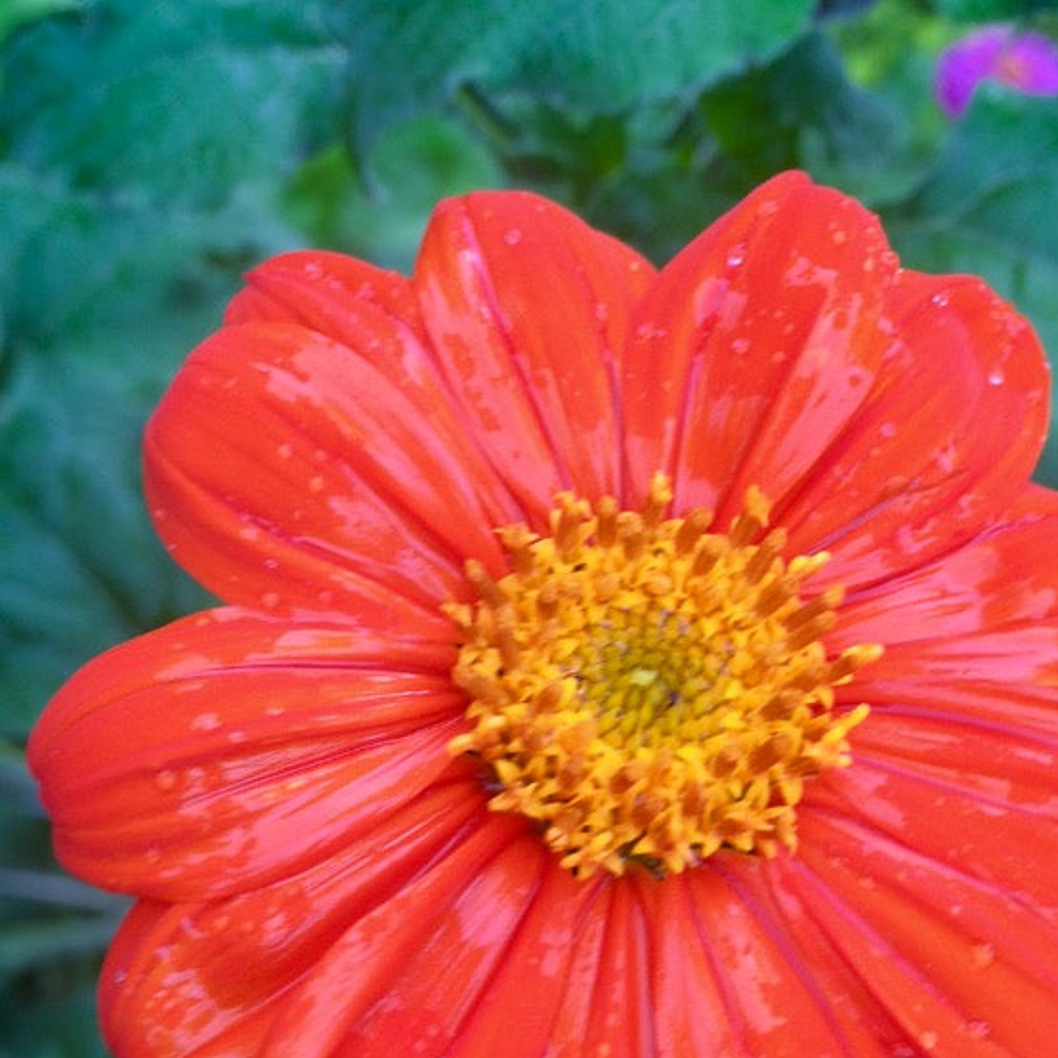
With the gripper opened to 5 centimeters, will the yellow disc floret at pixel [652, 682] fit between the fingers?
Answer: Yes.
Kindly provide the distance between the yellow disc floret at pixel [652, 682] and the orange flower at pixel [623, 757]. Measure in centimeters.
Answer: ~0.6 centimeters.
